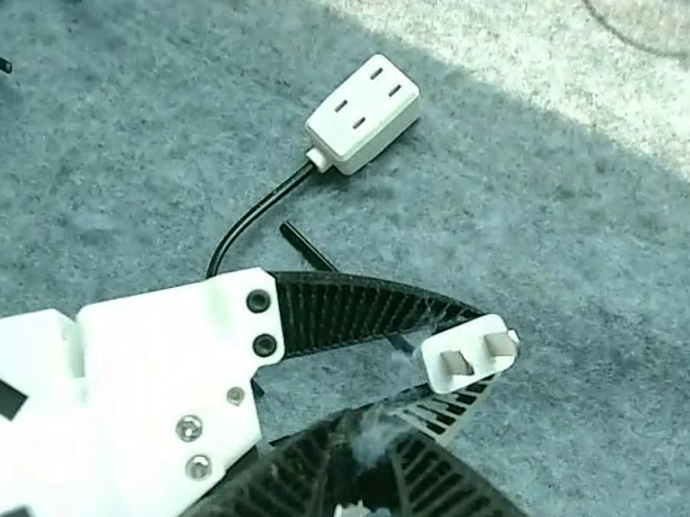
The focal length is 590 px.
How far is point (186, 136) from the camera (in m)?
0.28
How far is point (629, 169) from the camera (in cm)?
28.5
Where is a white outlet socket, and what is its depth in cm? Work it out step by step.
Location: (364, 114)
Edge pixels: (313, 161), (406, 76)
Apparent size = sqrt((406 - 313)^2 + (161 - 76)^2) = 126 px
Physical size ≈ 5.7 cm
Distance = focal length * physical size / apparent size = 590 * 5.7 / 126 = 26.7 cm
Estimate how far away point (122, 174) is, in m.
0.28
